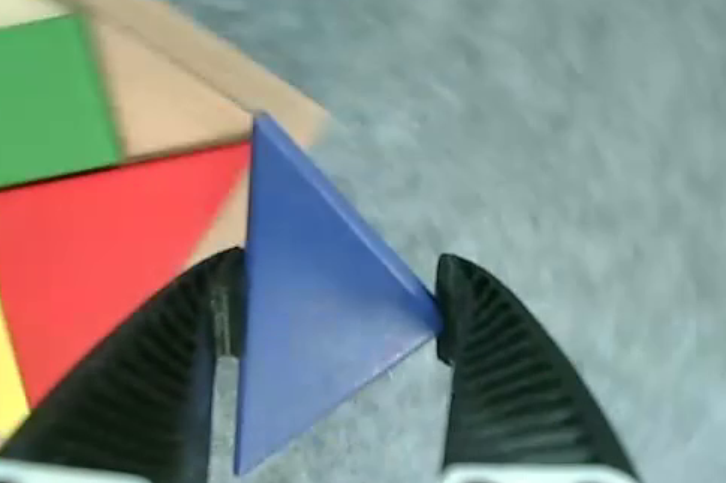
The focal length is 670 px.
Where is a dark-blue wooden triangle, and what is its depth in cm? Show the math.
Pixel: (300, 251)
Endpoints: (245, 294), (434, 304)
Size in pixels = √((434 − 245)² + (304 − 294)²) = 189 px
Actual size ≈ 3.3 cm
Depth = focal length × actual size / size in pixels = 670 × 3.3 / 189 = 11.7 cm
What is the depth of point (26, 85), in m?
0.156
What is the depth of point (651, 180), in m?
0.186
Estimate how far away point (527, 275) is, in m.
0.186
